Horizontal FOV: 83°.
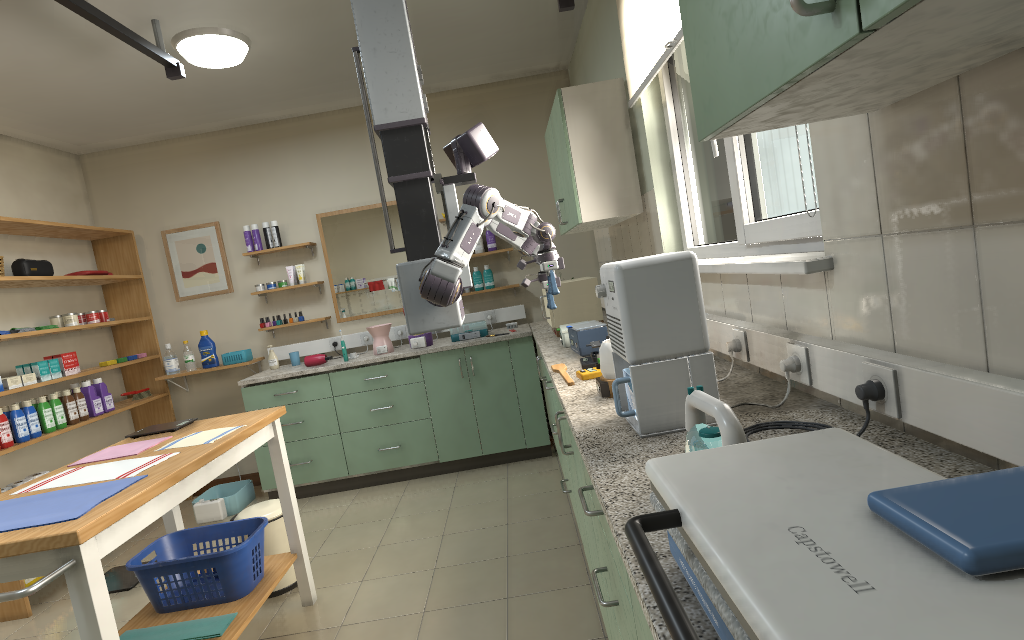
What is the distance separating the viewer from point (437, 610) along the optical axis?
2.27 meters

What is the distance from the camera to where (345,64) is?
11.013 feet

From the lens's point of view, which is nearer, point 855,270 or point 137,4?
point 855,270

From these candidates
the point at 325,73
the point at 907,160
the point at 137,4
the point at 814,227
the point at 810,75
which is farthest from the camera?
the point at 325,73

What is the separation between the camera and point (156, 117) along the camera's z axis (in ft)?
12.06

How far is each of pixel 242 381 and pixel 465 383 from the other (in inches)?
56.32

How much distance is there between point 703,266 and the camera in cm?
180.6

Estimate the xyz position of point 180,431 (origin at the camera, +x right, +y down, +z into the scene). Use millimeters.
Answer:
(-1308, 440, 2283)

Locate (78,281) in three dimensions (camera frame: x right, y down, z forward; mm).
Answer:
(-2735, -243, 3650)

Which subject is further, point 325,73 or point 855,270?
point 325,73

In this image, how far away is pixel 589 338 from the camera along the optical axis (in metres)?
2.37

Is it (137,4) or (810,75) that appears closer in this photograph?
(810,75)

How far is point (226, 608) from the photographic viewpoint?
2.08m

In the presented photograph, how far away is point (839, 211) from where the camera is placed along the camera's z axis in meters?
1.14

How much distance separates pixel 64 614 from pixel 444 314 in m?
2.69

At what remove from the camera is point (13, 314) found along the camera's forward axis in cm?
337.5

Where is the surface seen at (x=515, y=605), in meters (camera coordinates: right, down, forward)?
(0.013, 1.094, 2.215)

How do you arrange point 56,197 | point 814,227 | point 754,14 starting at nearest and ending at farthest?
point 754,14 → point 814,227 → point 56,197

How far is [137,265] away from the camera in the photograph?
13.534ft

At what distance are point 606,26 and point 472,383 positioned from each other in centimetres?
218.3

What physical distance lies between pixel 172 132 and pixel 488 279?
7.907 ft

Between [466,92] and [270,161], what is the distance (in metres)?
1.49

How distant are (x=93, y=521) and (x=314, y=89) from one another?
119.57 inches
